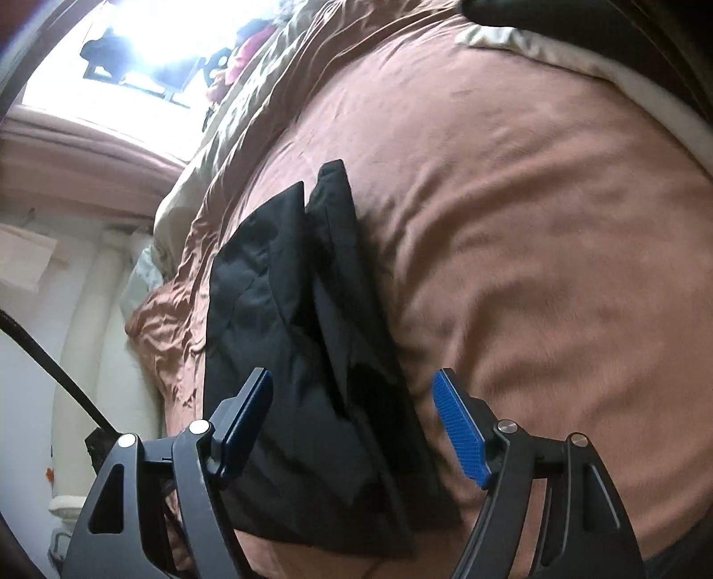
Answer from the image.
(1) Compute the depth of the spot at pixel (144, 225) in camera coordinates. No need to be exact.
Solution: 1.4 meters
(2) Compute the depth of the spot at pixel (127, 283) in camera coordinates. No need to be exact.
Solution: 1.3 meters
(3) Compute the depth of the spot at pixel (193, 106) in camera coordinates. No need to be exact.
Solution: 1.6 meters
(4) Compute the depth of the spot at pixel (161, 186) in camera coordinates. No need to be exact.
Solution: 1.3 meters
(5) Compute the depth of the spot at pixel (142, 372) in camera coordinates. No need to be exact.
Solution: 1.1 meters
